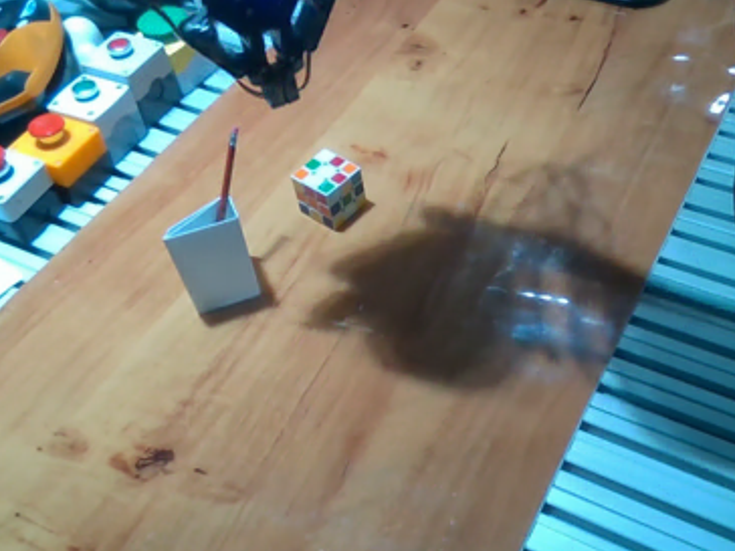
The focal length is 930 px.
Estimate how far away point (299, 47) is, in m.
0.794
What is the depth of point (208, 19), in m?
0.738
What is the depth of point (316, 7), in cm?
77.1
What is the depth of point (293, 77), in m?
0.811
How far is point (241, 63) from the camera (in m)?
0.772
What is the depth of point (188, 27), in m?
0.742
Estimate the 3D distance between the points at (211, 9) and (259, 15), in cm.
3.9
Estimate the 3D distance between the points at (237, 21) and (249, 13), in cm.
1.5
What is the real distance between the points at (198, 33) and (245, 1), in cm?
4.5
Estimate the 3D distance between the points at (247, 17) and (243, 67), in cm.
5.0
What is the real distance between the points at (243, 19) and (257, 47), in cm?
3.1
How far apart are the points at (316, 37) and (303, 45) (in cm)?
1.2
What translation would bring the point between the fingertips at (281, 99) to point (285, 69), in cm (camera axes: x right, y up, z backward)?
1.0, 2.0, 3.1
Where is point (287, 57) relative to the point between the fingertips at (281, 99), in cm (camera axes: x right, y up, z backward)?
1.3, 2.9, 4.0
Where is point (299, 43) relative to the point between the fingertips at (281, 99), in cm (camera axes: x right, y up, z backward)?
2.3, 4.2, 3.6
